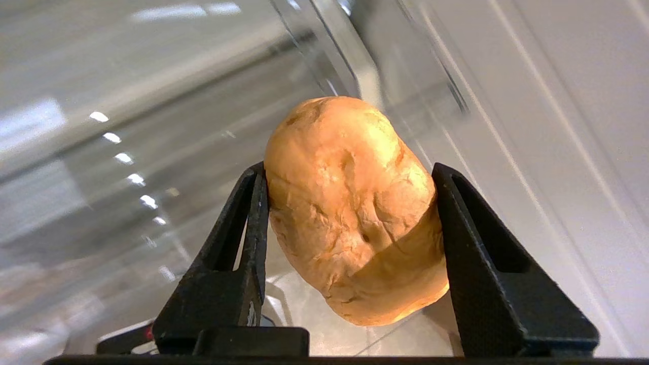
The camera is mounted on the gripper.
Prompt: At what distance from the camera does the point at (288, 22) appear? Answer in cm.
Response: 35.3

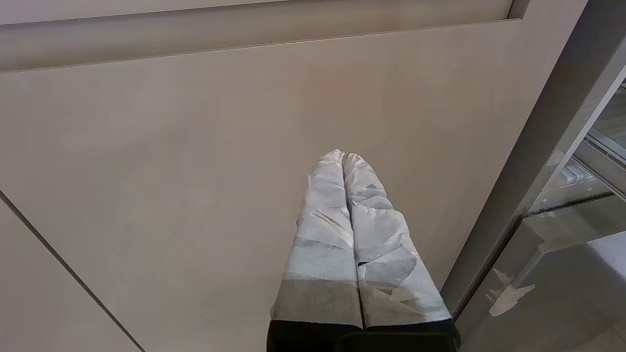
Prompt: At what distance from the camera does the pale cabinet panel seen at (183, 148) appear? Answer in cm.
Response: 26.1

